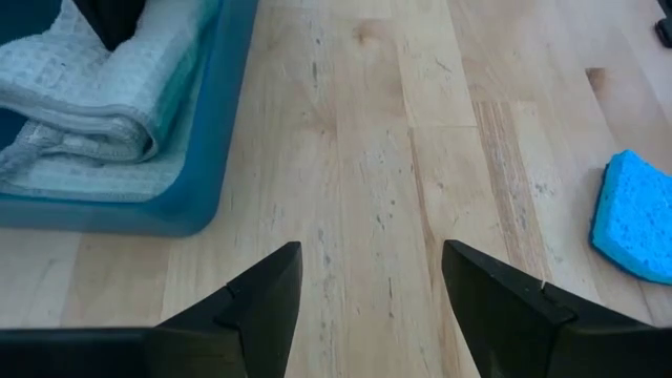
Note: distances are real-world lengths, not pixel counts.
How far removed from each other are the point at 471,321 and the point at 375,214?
11.1 cm

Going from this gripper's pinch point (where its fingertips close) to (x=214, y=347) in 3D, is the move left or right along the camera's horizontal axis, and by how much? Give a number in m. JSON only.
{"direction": "left", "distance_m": 0.028}

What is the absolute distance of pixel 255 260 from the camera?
182 mm

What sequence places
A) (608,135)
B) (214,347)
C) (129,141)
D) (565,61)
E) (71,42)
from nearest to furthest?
(214,347) → (129,141) → (71,42) → (608,135) → (565,61)

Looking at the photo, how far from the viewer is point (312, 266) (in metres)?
0.183

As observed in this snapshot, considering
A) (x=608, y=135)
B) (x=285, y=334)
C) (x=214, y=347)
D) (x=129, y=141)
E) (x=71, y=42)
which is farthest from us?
(x=608, y=135)

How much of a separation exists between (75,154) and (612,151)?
325 mm

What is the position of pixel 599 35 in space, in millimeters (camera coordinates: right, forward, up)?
(206, 267, 125)

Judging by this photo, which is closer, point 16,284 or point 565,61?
point 16,284

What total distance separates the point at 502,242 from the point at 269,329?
0.164 metres

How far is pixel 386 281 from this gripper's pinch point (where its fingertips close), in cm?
7.9

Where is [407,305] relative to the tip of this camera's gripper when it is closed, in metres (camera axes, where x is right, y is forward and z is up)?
(0.026, 0.068, -0.040)

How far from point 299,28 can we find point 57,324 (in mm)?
231

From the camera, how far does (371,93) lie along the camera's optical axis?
0.754 ft

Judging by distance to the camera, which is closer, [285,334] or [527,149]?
[285,334]

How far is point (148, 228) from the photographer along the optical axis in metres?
0.163

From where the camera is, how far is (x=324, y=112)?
0.222 meters

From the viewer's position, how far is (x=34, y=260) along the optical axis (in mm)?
175

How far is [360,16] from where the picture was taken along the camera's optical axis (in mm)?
258

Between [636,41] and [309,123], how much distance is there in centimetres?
27.0

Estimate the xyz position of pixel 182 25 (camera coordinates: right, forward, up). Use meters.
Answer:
(-0.086, 0.186, 0.092)

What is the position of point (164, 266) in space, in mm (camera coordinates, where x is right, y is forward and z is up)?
(-92, 178, -39)

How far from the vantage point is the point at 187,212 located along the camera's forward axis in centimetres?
15.2

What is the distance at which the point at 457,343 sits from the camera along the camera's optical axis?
172 millimetres

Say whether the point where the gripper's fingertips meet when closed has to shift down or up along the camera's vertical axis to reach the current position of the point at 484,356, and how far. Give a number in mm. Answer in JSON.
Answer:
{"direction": "down", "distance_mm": 21}

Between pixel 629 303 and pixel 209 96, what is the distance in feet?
0.797

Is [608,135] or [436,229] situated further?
[608,135]
